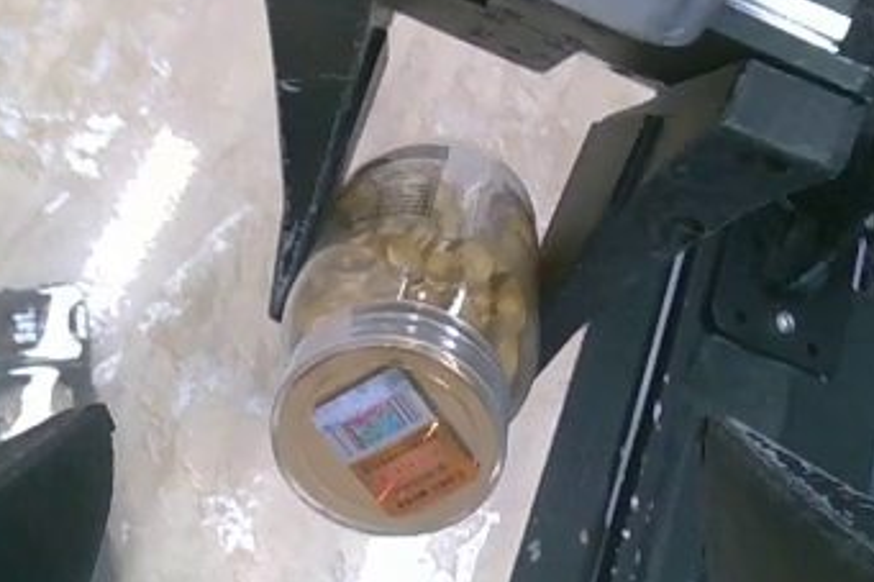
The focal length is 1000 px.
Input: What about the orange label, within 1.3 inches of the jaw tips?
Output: yes
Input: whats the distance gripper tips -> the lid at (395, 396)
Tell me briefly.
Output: approx 0.6 inches
